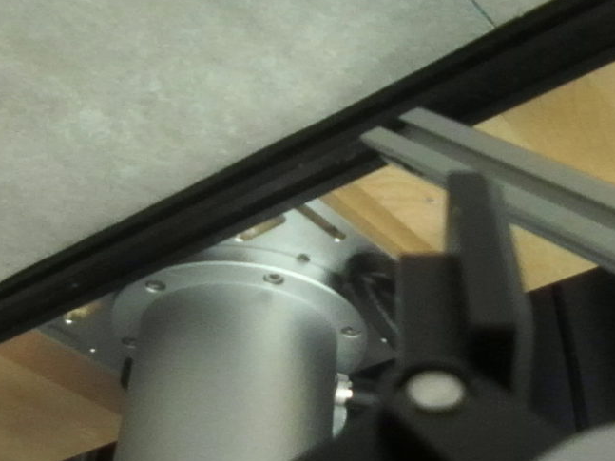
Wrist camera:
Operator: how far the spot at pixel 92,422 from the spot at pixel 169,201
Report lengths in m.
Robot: My estimate is 0.212m.
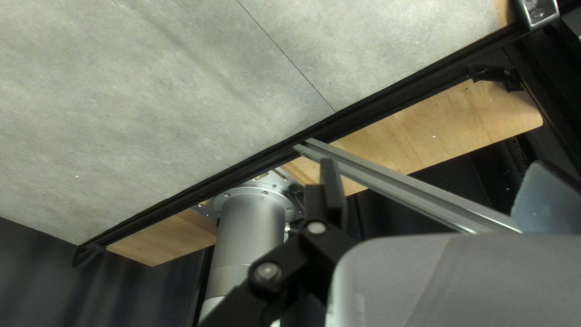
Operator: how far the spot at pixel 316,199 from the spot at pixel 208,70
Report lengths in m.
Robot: My estimate is 0.222m.
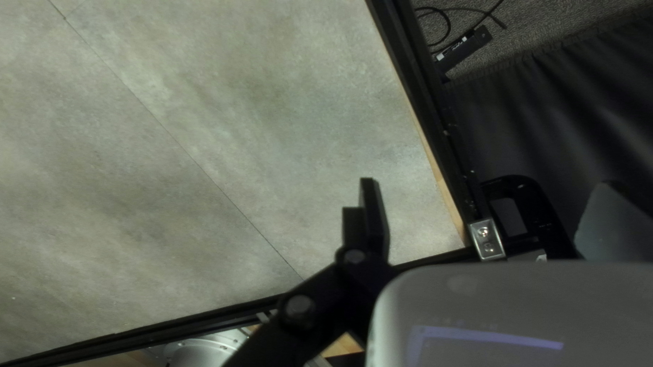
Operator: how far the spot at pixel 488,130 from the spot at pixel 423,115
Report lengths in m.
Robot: My estimate is 0.665m.
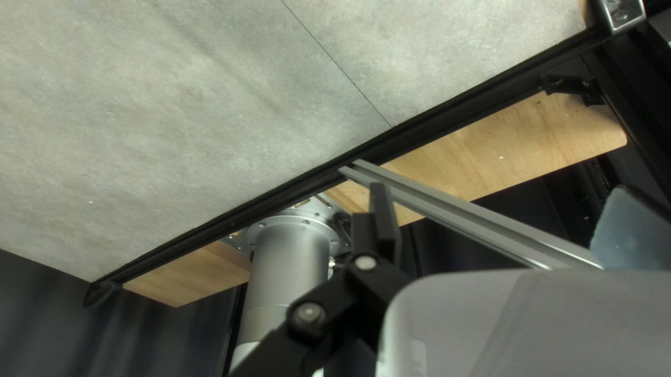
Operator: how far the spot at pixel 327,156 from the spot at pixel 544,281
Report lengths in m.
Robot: My estimate is 0.303m.
